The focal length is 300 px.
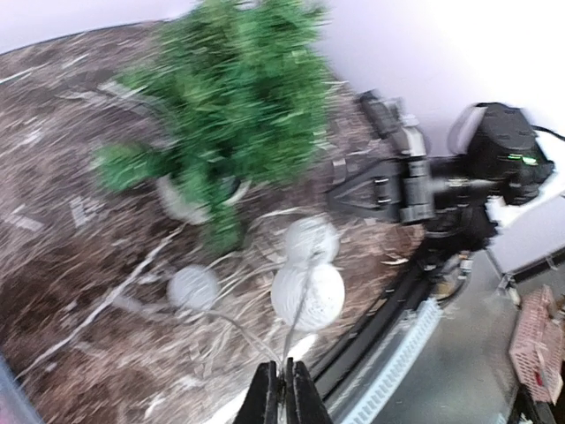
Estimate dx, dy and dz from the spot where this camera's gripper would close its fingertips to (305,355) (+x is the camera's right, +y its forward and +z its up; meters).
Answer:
(0.036, 0.260, -0.125)

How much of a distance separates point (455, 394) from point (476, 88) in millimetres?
653

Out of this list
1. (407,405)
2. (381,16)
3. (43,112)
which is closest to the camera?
(43,112)

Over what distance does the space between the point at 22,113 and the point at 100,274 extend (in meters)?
0.283

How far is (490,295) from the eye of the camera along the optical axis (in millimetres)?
597

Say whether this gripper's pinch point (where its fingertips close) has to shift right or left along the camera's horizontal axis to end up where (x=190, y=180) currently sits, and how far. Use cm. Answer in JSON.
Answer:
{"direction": "left", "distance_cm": 6.9}

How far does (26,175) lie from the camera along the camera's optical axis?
0.296 meters

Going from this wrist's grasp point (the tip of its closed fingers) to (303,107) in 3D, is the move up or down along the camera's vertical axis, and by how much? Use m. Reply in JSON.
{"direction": "up", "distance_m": 0.125}

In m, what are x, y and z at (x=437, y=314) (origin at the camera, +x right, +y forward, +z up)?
(0.301, 0.485, -0.187)

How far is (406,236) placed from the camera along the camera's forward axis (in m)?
0.544

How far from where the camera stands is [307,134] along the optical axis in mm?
215

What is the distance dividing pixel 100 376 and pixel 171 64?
29.8 cm

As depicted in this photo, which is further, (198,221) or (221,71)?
(198,221)

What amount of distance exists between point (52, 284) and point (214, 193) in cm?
21.3

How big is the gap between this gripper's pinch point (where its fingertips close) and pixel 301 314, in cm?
8.4

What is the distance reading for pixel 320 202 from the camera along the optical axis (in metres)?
0.487

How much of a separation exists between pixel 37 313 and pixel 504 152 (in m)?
0.484

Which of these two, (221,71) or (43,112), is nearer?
(221,71)

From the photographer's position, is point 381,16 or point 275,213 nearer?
point 275,213

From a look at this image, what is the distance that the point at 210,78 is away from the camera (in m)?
0.173

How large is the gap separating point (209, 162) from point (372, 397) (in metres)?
0.376

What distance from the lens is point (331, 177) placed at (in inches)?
20.71

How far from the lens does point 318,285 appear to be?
0.587 ft

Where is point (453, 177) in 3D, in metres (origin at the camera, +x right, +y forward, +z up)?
(0.187, 0.279, 0.038)

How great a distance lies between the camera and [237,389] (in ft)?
0.984

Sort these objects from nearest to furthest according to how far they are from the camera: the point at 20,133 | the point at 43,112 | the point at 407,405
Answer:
the point at 20,133
the point at 43,112
the point at 407,405

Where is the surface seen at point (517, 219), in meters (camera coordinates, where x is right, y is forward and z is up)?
(0.617, 0.599, -0.016)
